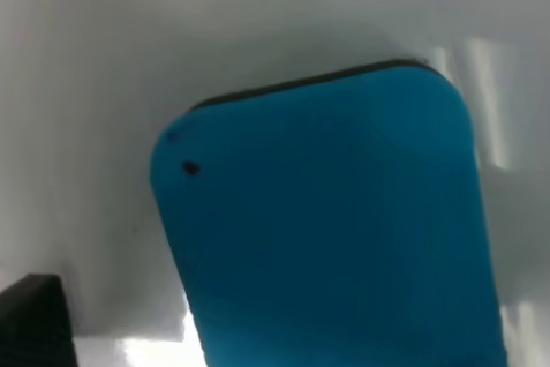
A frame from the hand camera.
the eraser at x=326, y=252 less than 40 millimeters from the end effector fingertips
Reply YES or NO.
YES
